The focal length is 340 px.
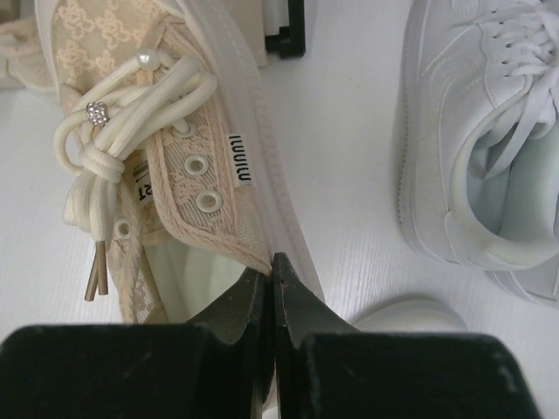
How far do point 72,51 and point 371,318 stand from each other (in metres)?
0.271

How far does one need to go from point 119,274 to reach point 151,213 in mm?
29

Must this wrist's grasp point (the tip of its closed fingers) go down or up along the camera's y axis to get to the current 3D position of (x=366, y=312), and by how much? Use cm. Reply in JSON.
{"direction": "down", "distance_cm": 6.6}

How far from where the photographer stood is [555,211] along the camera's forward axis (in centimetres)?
20.0

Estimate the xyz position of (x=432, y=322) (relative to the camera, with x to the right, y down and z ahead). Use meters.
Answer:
(0.115, 0.083, 0.255)

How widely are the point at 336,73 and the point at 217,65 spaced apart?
19.6cm

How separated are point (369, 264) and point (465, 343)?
274mm

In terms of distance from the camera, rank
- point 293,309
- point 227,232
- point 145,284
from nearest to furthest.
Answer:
1. point 293,309
2. point 227,232
3. point 145,284

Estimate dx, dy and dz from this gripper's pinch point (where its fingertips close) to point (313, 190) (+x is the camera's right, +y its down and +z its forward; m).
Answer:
(0.033, -0.039, 0.154)

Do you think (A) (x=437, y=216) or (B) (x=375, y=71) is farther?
(B) (x=375, y=71)

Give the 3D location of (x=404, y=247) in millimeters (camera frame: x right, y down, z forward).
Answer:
(109, 30, 296)

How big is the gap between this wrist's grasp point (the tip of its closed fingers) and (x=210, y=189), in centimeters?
4.4

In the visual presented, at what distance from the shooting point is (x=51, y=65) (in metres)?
0.162

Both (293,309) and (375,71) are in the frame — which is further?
(375,71)

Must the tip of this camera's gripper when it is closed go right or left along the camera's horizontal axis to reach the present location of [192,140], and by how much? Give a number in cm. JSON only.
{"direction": "left", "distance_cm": 2.8}

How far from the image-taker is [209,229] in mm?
117

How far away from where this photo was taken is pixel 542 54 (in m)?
0.192

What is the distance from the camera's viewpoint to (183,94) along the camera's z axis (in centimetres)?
12.3

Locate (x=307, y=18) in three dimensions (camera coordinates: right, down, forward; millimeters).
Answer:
(26, -175, 307)

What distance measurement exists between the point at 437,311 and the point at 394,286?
0.041 m

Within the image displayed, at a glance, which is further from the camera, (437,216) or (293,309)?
(437,216)

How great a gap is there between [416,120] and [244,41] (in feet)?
0.560

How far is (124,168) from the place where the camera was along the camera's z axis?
0.120 metres

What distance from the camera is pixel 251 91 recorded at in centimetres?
15.2

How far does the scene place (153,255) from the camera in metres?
0.144

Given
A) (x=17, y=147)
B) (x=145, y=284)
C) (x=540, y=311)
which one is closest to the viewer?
(x=145, y=284)

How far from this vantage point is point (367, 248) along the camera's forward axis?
11.73 inches
